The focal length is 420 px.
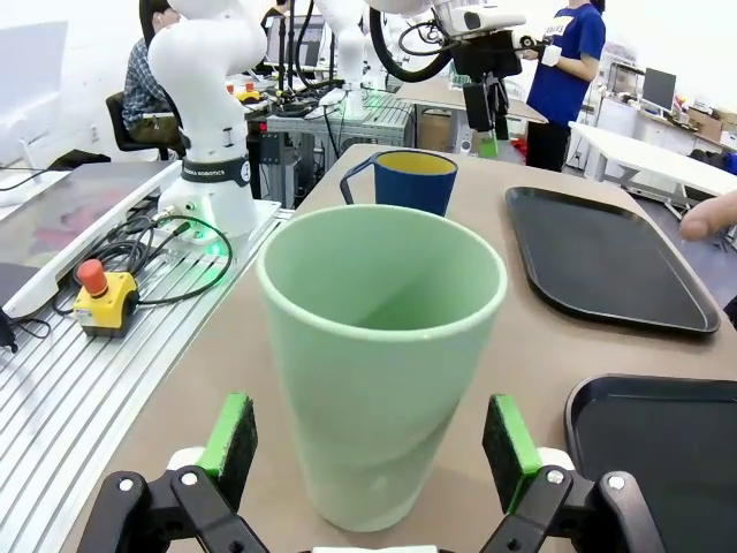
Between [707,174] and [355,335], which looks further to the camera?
[707,174]

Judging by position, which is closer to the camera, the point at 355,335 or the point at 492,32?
the point at 355,335

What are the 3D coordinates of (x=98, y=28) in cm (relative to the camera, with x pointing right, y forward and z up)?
(-199.0, 214.8, 189.5)

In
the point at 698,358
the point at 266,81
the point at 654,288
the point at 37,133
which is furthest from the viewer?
the point at 266,81

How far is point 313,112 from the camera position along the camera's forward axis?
5.715 ft

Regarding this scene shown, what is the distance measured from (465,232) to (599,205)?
593 mm

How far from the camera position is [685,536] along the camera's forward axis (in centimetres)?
18.4

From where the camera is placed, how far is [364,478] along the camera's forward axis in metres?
0.161

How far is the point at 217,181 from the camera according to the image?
0.669 metres

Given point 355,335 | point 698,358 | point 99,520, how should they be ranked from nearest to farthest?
point 99,520 < point 355,335 < point 698,358

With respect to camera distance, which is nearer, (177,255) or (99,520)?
(99,520)

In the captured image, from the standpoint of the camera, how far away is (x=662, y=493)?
0.216m

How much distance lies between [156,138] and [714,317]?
2.410 m

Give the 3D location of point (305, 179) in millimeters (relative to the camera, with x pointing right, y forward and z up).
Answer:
(-353, 2217, 591)

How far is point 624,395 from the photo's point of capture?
0.295m

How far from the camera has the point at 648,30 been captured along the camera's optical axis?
11.649ft

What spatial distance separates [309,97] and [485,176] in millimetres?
1549

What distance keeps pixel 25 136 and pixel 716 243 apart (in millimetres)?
4653

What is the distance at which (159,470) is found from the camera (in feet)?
0.744

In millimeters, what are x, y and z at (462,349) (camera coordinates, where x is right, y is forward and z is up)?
(28, 123, -19)

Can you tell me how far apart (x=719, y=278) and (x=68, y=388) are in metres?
3.572

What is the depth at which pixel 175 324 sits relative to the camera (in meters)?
0.554

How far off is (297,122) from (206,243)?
1.145 meters
